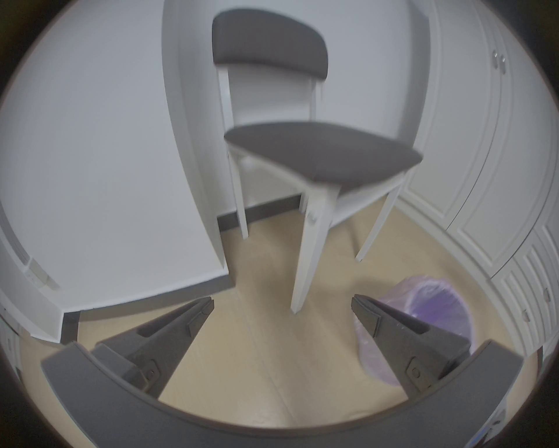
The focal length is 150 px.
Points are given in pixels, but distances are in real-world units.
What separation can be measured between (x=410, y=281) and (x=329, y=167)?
30.9cm

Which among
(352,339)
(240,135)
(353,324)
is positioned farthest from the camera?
(353,324)

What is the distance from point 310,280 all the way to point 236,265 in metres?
0.344

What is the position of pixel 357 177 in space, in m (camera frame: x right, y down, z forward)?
(0.071, -0.043, 0.123)

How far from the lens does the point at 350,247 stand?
61.1cm

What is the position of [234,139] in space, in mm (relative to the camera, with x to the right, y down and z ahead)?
(-90, -173, 272)

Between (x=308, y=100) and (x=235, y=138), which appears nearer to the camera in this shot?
(x=235, y=138)

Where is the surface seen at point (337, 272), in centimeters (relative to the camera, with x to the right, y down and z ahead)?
(21.6, 17.6, 52.5)

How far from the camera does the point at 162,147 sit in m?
0.179

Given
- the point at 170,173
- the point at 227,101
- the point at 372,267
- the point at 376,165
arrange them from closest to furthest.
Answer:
the point at 376,165 → the point at 170,173 → the point at 227,101 → the point at 372,267

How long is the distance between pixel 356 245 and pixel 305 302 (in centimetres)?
35.2

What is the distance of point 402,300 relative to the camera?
21.5cm

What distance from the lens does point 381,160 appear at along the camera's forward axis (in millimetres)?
161

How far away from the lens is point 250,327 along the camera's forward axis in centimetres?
38.5

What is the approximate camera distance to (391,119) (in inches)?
26.99

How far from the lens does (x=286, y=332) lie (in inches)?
14.83

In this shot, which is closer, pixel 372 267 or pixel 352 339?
pixel 352 339

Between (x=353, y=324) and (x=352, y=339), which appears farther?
(x=353, y=324)

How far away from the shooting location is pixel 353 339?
350 millimetres

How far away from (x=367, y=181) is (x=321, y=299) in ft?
1.416

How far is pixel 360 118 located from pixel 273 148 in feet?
2.463

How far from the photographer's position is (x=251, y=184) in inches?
23.55

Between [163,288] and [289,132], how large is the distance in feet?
1.656
